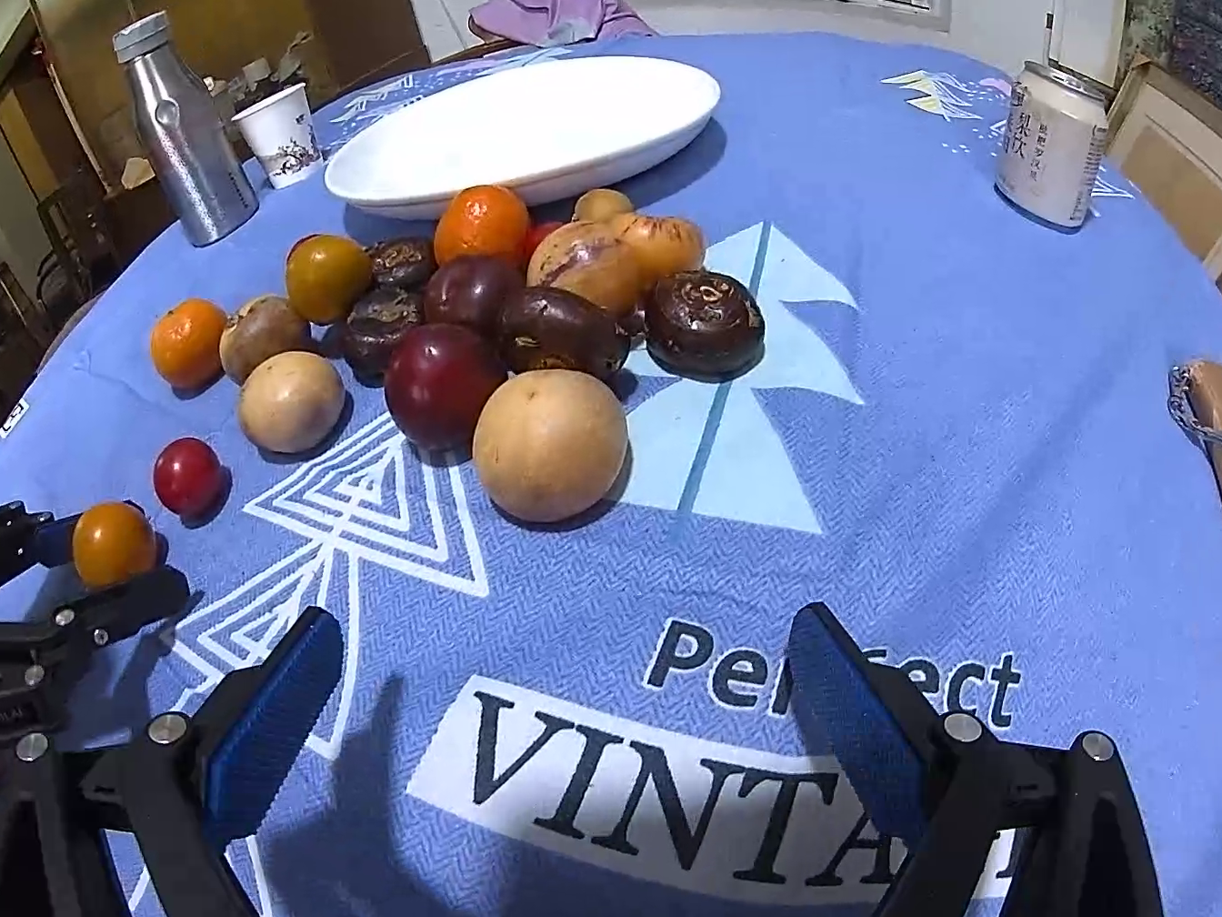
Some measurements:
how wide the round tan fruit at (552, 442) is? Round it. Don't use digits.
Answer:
Four centimetres
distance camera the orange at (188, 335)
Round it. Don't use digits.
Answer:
Twenty-two centimetres
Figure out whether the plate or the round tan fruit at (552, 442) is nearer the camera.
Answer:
The round tan fruit
